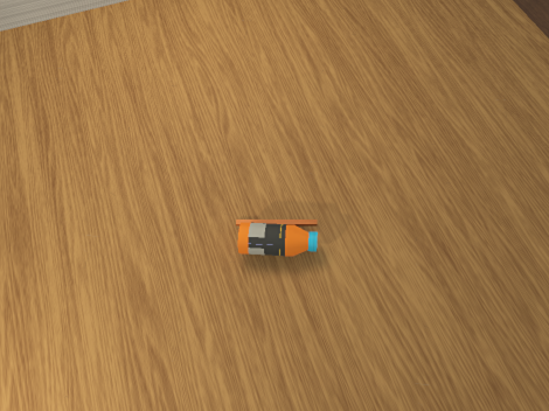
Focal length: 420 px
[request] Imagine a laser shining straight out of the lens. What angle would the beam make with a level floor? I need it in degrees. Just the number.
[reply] 63
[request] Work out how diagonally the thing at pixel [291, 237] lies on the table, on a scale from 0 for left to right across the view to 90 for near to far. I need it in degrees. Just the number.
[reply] 5
